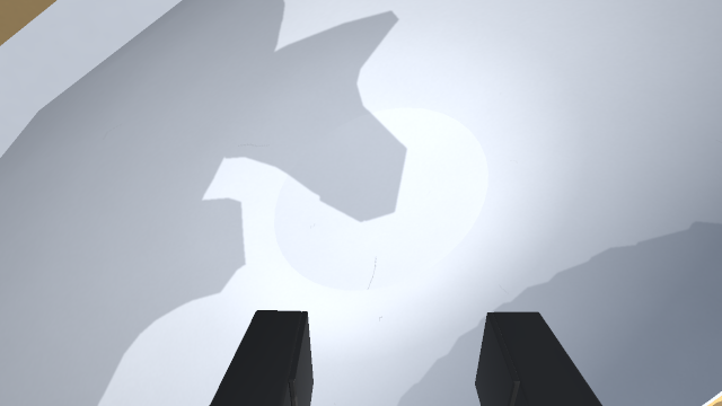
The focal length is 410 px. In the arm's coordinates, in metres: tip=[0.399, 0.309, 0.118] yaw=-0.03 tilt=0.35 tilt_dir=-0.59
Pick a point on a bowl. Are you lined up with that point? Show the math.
Bowl: at (359, 194)
Where the gripper would land: (352, 241)
Offset right in the image ~ 0.003 m
Offset up in the image ~ 0.015 m
Image right, in the arm's axes = (cos(yaw), sin(yaw)) = (cos(-0.03), sin(-0.03)) = (1.000, -0.030)
Image up, in the arm's axes = (-sin(yaw), cos(yaw)) = (0.030, 1.000)
Move = offset right * image right + offset up * image up = 0.003 * (1.000, -0.030) + 0.015 * (0.030, 1.000) = (0.003, 0.015) m
Goal = tip + move = (0.399, 0.309) + (0.003, 0.015) = (0.402, 0.324) m
Length of the move = sqrt(0.003**2 + 0.015**2) = 0.015 m
Lined up (within 0.02 m)? 0.015 < 0.02, so yes
